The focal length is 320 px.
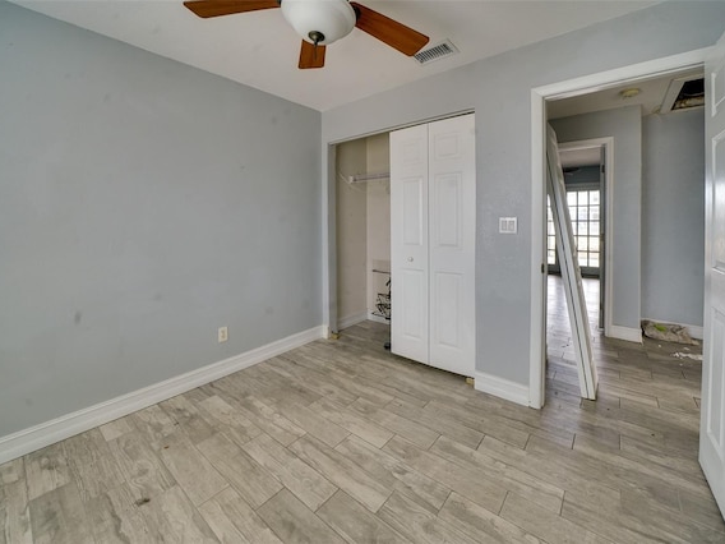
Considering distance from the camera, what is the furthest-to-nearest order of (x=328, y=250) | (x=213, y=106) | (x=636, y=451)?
(x=328, y=250) → (x=213, y=106) → (x=636, y=451)

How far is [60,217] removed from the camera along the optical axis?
6.66 feet

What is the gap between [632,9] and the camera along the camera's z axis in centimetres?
176

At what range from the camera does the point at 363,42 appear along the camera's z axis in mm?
2172

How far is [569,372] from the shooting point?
8.96 feet

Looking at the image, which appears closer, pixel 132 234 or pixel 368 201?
pixel 132 234

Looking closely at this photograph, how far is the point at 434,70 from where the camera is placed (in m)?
2.54

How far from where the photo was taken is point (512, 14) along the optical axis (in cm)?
186

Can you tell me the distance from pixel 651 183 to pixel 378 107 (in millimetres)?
3241

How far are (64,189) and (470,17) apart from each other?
8.81 feet

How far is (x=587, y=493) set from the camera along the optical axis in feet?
4.90

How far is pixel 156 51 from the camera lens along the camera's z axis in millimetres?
2347

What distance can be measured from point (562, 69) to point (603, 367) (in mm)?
2492

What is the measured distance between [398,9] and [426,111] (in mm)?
909

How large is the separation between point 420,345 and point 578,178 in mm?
7026

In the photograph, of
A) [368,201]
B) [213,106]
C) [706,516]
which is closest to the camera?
[706,516]

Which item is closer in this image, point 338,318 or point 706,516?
point 706,516

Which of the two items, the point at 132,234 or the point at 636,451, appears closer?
the point at 636,451

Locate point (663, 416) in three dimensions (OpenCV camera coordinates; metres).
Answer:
(2.00, 0.97, 2.06)

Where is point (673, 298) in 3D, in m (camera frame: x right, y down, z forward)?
(3.51, 0.30, 3.49)

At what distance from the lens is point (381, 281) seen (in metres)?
4.39

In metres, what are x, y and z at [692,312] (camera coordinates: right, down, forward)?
(3.63, 0.44, 3.39)

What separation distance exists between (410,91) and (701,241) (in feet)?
11.6
